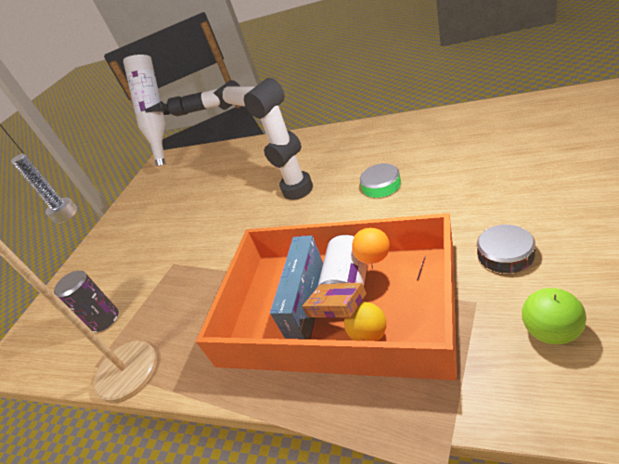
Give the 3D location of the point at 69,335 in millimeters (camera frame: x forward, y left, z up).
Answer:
(893, 499, -215)

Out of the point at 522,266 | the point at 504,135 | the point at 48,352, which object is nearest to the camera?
the point at 522,266

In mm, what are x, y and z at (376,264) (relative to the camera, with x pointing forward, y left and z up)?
(794, -120, -60)

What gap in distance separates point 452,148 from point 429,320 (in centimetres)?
47.5

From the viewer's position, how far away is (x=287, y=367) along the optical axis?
67.4cm

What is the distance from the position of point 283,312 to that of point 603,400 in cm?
41.4

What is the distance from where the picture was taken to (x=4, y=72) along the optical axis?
157.4 centimetres

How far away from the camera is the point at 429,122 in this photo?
3.620ft

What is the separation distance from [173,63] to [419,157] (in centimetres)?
118.7

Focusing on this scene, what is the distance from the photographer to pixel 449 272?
0.643 metres

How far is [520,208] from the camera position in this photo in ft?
2.634

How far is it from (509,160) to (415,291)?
0.385m

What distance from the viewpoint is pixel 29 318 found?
0.975 meters

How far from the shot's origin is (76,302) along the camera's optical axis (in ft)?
2.665

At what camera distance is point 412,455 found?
54.4 cm

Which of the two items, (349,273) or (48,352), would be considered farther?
(48,352)

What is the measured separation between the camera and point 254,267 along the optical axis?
0.868 metres

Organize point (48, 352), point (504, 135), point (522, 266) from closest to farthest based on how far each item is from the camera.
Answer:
point (522, 266), point (48, 352), point (504, 135)

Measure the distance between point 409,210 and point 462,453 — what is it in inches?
18.22

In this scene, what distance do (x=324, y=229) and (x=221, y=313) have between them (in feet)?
0.776

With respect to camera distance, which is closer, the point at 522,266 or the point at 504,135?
the point at 522,266

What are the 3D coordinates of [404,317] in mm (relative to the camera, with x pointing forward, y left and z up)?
(694, -148, -135)
